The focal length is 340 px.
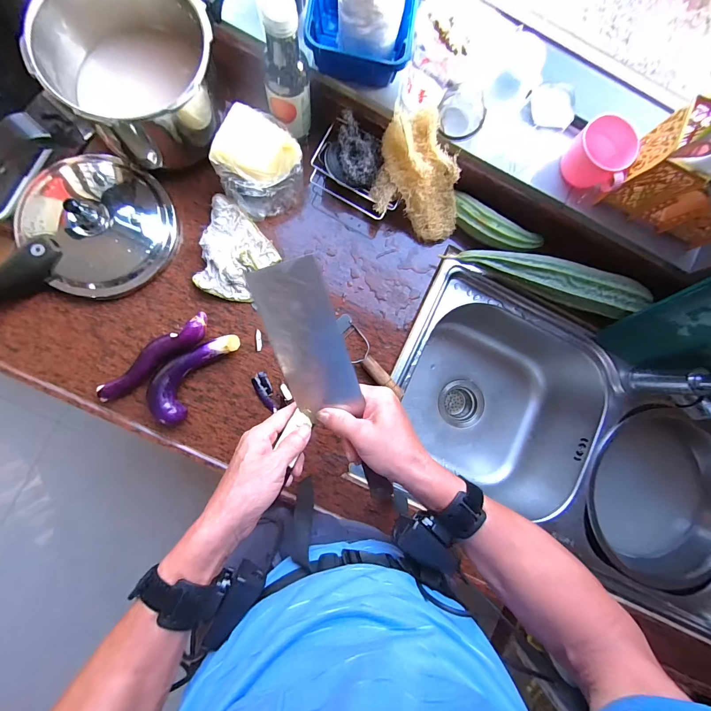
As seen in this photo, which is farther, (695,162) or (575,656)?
(695,162)

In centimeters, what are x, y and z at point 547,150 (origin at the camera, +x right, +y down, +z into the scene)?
(30.3, -32.4, 54.2)

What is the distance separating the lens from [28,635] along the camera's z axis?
141.8 centimetres

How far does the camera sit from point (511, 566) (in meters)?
0.327

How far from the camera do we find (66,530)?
1545 millimetres

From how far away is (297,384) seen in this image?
38.7 cm

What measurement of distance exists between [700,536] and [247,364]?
0.864m

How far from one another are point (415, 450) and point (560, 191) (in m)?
0.492

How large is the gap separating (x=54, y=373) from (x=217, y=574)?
1.397 feet

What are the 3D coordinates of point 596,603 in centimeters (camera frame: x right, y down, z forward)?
(21.5, 22.1, 30.6)

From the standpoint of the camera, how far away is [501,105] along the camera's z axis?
0.517 meters

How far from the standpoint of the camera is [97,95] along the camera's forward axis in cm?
49.5

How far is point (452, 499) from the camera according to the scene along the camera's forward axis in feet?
1.100

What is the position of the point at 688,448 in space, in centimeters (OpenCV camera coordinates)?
(66.1, 18.4, 68.1)

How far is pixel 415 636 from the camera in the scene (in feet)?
0.920

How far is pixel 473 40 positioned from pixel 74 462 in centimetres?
203.7

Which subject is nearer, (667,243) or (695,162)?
(695,162)

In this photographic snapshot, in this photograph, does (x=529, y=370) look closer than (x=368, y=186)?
No

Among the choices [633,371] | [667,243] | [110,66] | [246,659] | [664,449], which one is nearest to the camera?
[246,659]

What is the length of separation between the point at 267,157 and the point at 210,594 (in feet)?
1.778

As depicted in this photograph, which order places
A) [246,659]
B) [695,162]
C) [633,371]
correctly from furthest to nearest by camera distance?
[633,371], [695,162], [246,659]

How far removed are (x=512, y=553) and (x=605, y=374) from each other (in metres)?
0.470

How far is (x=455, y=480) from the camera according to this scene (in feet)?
1.158
